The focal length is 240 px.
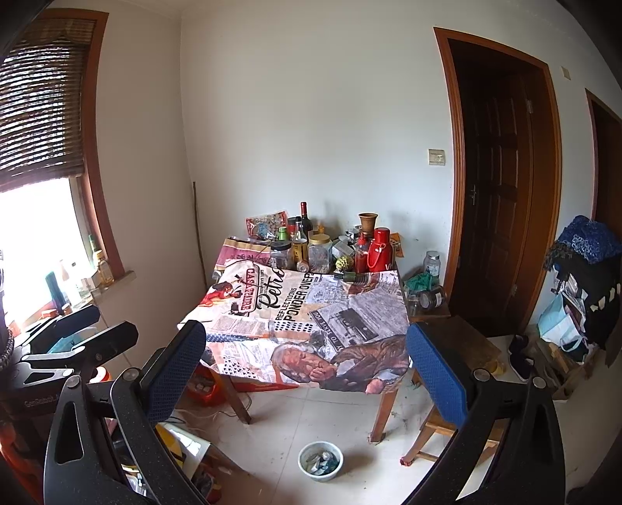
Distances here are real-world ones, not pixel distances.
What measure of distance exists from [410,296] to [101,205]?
148.7 centimetres

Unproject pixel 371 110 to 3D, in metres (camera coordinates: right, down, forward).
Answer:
(0.318, -0.701, 0.955)

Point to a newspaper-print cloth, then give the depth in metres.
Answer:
(308, 322), 0.712 metres

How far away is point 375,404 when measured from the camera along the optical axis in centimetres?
105.9

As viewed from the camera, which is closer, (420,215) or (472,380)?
(472,380)

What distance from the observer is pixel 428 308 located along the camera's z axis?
3.443 ft

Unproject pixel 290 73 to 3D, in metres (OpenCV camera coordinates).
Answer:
(-0.068, -0.930, 0.948)

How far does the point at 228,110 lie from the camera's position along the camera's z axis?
3.583 feet

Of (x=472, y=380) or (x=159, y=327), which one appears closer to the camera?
(x=472, y=380)

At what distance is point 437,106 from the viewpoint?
85.6 centimetres

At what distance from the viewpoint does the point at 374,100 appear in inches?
36.57

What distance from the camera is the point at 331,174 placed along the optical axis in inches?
44.64

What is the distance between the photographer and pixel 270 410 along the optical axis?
3.551 feet

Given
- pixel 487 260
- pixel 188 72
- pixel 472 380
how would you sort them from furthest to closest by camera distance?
1. pixel 487 260
2. pixel 188 72
3. pixel 472 380

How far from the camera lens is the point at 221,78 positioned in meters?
1.012

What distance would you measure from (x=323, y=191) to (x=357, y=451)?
129.4cm

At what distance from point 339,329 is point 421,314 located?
2.069ft

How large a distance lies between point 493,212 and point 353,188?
135.4 cm
